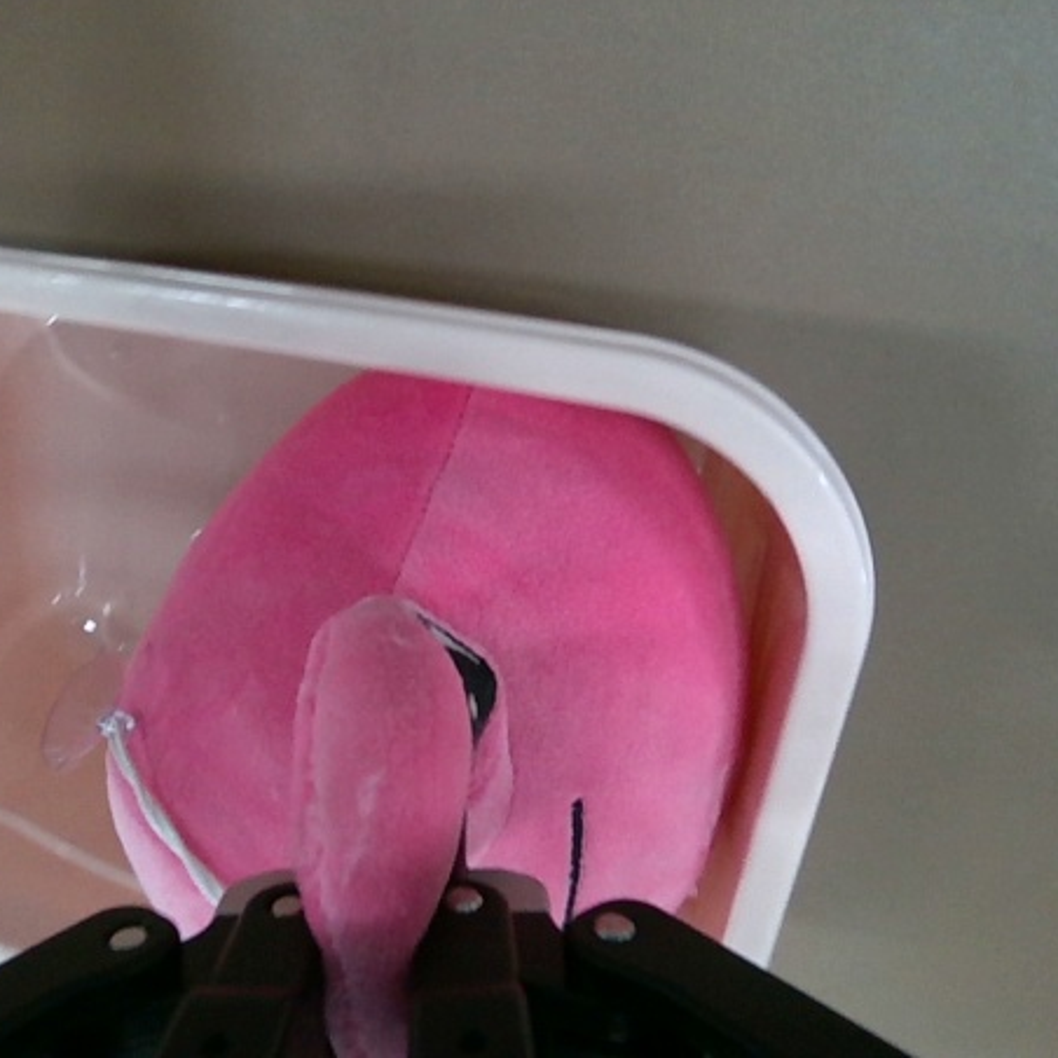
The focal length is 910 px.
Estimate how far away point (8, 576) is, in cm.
38.4
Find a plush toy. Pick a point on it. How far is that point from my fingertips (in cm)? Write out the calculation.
Where the fingertips would meet: pixel (397, 829), depth: about 16.4 cm
Plush toy: pixel (422, 661), depth: about 14.3 cm
Forward = object depth - fingertip depth = 14.3 - 16.4 = -2.1 cm
Right of the fingertips: about 0.5 cm
Down from the fingertips: about -3.4 cm
Straight-line distance = sqrt(forward^2 + right^2 + down^2) = sqrt((-2.1)^2 + 0.5^2 + (-3.4)^2) = 4.0 cm
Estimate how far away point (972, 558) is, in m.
0.313
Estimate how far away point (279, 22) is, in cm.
30.6
